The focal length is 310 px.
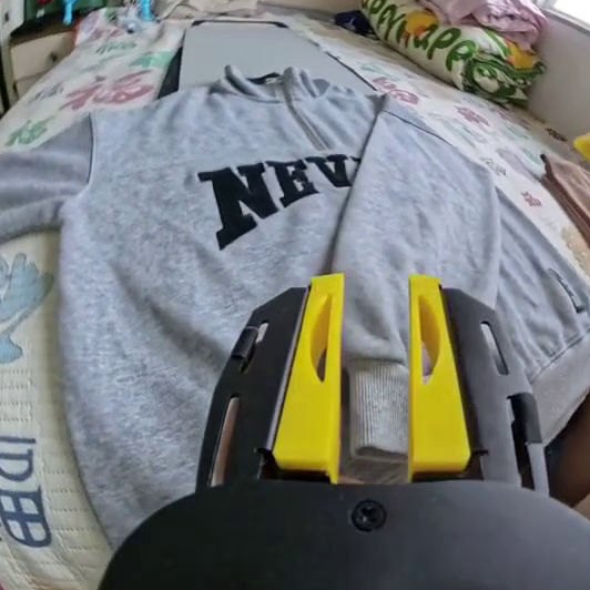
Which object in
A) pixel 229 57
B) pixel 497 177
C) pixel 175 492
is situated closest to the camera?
pixel 175 492

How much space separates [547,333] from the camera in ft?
1.043

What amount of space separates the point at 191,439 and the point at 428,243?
36.3 cm

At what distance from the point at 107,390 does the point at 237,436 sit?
23.7 cm

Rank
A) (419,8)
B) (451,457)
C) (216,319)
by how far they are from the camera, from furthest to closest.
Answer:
(419,8), (216,319), (451,457)

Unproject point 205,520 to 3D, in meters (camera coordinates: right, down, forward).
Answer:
(-0.020, 0.043, 0.052)

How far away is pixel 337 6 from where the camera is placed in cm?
173.8

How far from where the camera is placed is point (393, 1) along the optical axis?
1.327m

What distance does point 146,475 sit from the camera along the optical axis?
0.703 feet

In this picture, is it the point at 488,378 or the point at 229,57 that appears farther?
the point at 229,57

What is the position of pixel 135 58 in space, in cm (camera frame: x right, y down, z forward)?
(-58.6, -74.5, 80.4)

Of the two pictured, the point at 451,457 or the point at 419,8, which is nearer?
the point at 451,457

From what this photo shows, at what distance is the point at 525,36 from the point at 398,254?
1.850m

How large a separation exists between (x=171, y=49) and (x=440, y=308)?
50.09 inches

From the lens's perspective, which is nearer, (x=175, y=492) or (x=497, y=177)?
(x=175, y=492)

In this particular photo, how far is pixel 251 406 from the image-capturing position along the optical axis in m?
0.079

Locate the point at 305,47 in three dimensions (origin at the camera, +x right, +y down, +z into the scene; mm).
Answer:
(-17, -977, 1012)

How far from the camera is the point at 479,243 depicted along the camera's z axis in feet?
1.349

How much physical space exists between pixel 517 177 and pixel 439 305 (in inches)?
32.43

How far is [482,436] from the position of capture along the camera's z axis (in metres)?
0.058

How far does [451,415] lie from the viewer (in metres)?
0.065

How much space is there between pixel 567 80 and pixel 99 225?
2.125 m

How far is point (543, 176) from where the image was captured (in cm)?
68.9
